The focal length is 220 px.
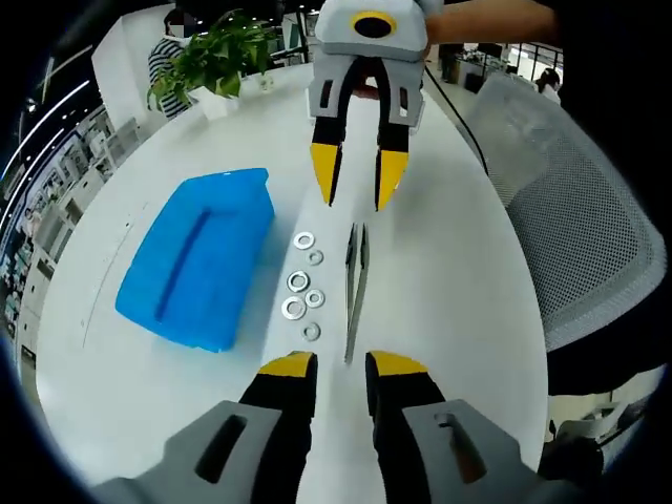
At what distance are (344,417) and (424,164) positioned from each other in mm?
296

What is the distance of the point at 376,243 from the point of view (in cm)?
19.9

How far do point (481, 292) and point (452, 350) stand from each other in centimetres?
5.9

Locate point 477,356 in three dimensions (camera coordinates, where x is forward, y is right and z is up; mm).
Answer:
(131, 103, -79)

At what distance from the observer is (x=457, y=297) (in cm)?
16.1

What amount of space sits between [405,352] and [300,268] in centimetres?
11.0

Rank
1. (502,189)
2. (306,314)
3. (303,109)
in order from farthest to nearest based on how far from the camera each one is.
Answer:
(303,109) > (502,189) > (306,314)

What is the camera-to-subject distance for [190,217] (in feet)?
0.72

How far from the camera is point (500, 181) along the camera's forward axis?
11.09 inches

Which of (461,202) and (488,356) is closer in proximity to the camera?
(488,356)

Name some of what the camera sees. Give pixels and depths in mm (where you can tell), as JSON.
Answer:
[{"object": "tweezers", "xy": [352, 302], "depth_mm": 167}, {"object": "grey mesh chair", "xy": [567, 242]}, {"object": "washers", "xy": [301, 281], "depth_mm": 181}]

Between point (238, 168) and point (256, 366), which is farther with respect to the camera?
point (238, 168)

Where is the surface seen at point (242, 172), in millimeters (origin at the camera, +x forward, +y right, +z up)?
(195, -98, 80)

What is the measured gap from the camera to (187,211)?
214mm

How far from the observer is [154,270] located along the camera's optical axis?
16.7 cm

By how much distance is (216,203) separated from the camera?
0.23 metres

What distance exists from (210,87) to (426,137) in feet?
1.72

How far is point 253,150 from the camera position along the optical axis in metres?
0.33
